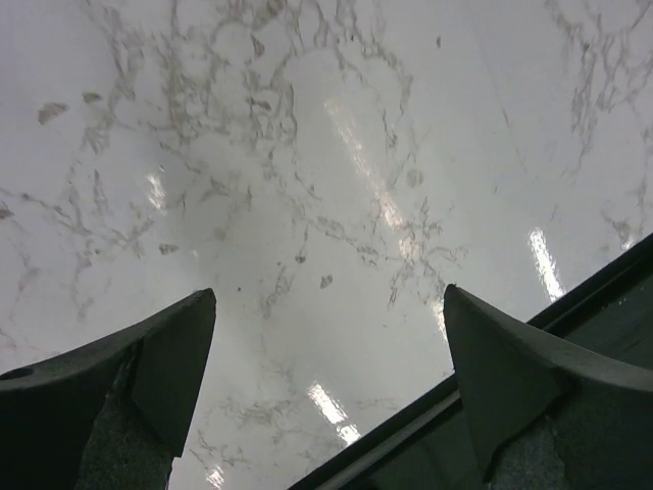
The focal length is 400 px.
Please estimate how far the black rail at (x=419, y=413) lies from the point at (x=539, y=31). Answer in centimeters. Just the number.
30.6
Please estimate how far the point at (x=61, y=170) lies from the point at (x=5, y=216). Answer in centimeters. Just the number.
3.9
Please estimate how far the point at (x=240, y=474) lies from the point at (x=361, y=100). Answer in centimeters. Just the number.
28.8
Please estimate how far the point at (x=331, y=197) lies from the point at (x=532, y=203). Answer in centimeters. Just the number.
16.2
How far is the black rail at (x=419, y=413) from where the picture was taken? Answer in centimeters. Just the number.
34.2
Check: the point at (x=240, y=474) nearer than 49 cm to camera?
yes
